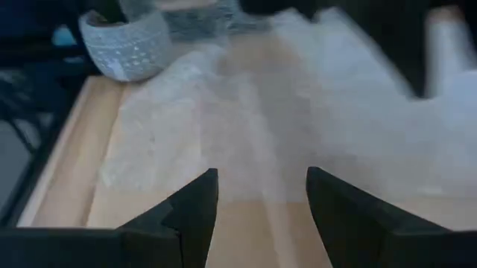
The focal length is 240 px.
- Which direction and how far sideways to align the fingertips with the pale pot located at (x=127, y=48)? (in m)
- The lateral shift required before the jaws line up with the pale pot located at (x=127, y=48) is 0.130 m left.
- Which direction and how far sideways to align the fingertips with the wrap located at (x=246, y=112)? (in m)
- The lateral shift required before the jaws line up with the wrap located at (x=246, y=112) is 0.004 m left.
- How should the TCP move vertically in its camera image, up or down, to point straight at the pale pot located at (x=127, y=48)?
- As shown by the wrist cam, the gripper reaches the pale pot located at (x=127, y=48) in aim by moving up.
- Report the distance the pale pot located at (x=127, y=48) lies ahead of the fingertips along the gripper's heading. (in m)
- Along where the gripper points, the separation between its tips and the pale pot located at (x=127, y=48) is 0.176 m.
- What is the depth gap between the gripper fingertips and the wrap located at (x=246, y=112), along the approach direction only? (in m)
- Counting only the direction the gripper points, the wrap located at (x=246, y=112) is ahead of the jaw tips by 0.136 m.
